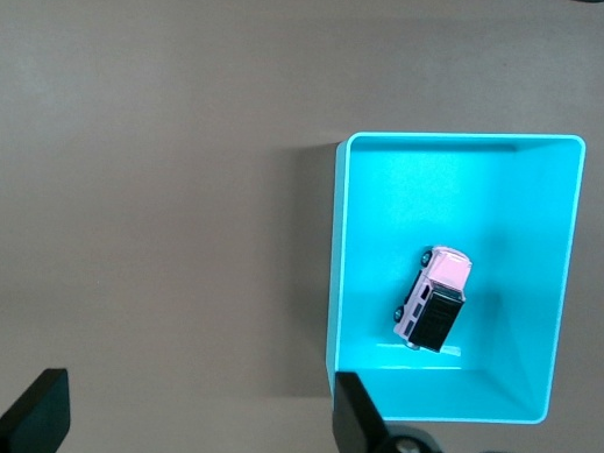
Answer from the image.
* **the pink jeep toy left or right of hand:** Right.
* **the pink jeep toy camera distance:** 0.50 m.
